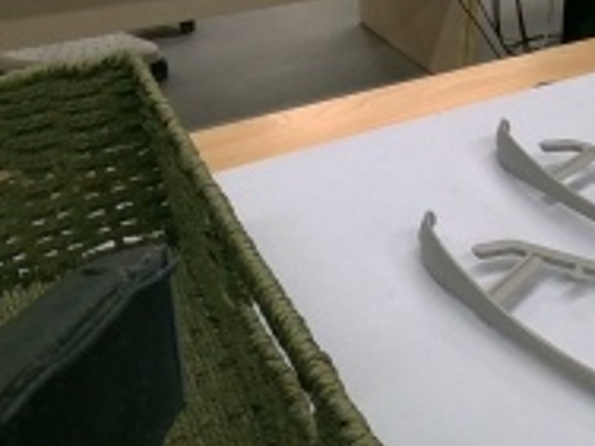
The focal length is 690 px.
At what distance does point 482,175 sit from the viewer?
456mm

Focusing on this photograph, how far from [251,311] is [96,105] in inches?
6.22

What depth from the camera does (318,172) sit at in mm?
466

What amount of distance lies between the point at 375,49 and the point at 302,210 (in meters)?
1.719

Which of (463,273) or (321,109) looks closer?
(463,273)

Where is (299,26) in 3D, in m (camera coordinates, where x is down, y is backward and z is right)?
(-0.625, -2.218, 0.013)

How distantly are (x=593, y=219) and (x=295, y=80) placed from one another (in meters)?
1.563

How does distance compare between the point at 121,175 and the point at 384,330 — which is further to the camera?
the point at 121,175

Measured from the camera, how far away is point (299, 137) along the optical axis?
0.543m

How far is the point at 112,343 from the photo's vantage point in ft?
0.260

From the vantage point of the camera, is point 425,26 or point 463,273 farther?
point 425,26

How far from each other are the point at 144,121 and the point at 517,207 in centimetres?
22.9

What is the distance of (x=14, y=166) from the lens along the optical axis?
0.357 metres

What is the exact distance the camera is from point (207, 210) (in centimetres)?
25.3

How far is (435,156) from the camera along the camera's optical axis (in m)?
0.478

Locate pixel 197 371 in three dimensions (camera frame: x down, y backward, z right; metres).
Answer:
(0.069, -0.330, -0.045)

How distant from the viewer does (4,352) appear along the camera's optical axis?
7.1cm
